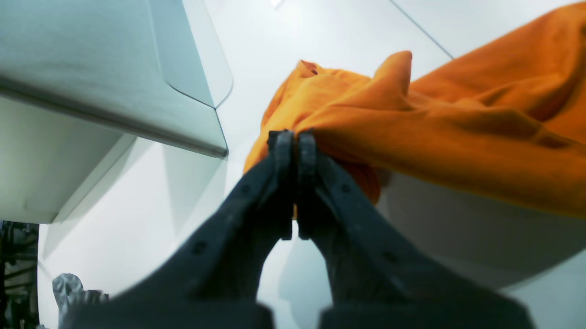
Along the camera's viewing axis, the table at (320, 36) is 33.0 cm out.
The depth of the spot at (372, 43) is 28.6 cm.
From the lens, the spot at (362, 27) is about 29.8 cm away.
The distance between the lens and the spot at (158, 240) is 42.2 cm.
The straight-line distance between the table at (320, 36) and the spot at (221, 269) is 33.8 cm.
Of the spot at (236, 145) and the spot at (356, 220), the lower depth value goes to the spot at (356, 220).
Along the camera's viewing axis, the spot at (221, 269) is 6.2 cm out.
